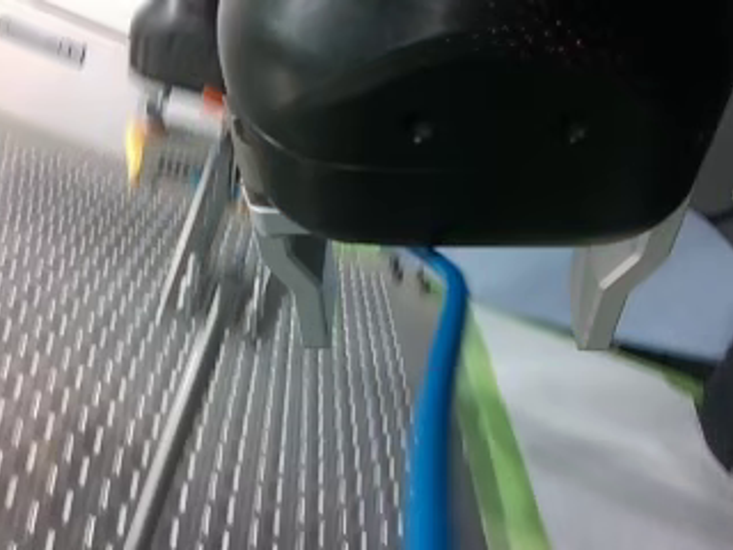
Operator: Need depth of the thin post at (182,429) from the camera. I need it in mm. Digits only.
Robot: 215
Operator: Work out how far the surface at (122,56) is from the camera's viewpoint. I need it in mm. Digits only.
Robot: 1055
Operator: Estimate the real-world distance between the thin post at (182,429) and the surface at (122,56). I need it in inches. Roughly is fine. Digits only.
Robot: 38
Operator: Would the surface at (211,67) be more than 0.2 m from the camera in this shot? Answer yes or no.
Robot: yes
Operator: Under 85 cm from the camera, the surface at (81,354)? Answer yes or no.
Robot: yes
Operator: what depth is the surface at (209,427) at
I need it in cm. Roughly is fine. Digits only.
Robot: 34
